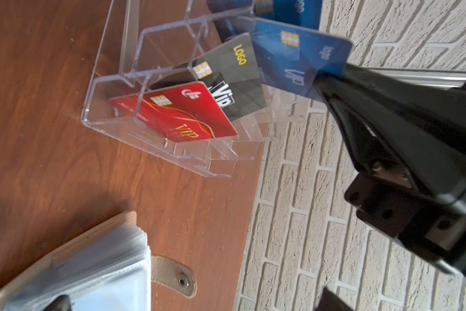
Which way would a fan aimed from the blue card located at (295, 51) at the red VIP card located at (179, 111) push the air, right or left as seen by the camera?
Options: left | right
left
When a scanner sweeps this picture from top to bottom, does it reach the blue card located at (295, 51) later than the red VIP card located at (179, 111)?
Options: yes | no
no
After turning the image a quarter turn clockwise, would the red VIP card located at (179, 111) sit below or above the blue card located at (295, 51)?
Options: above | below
above
